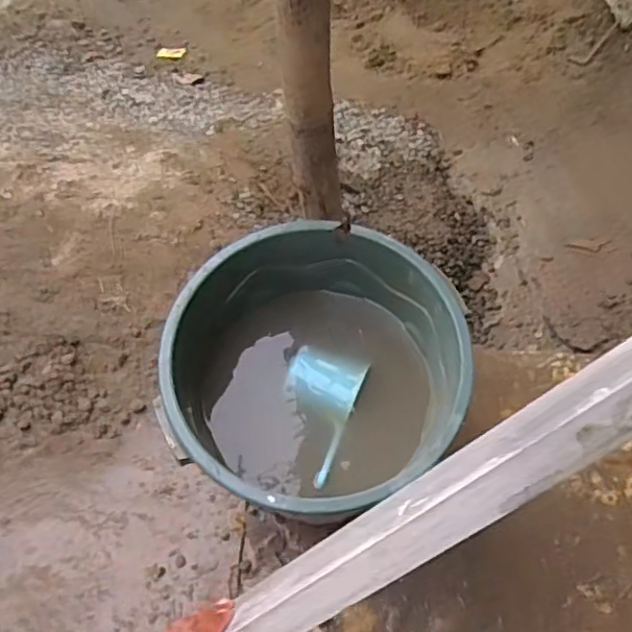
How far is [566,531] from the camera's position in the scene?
1331 millimetres

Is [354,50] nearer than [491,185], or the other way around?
[491,185]

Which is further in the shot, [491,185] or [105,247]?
[491,185]

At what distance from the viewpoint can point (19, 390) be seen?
1.489 meters

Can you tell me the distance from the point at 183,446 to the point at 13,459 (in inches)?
27.60

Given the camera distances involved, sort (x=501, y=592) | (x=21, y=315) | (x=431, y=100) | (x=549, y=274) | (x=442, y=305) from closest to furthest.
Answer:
(x=442, y=305) < (x=501, y=592) < (x=21, y=315) < (x=549, y=274) < (x=431, y=100)

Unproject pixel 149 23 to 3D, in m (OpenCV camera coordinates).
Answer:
(-0.670, -1.178, 2.618)

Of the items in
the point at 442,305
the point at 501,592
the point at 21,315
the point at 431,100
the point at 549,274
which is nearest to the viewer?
the point at 442,305

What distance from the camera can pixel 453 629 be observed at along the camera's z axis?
1251 millimetres

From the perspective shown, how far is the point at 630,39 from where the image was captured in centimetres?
212.2

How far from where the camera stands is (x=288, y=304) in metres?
1.257

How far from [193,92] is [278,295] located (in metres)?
1.233

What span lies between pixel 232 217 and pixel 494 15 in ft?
4.372

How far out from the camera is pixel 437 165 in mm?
2033

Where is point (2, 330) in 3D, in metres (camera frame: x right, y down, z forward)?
(-0.733, 0.033, 1.522)

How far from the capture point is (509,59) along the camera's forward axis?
2149 mm

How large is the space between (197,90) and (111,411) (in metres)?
1.229

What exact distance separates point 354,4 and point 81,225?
56.43 inches

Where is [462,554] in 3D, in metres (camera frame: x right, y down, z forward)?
(0.294, 0.478, 1.304)

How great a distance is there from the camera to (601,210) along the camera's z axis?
1.954 m

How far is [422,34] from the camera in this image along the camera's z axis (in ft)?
7.509

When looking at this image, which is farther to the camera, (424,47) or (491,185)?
(424,47)

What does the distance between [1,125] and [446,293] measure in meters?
1.585
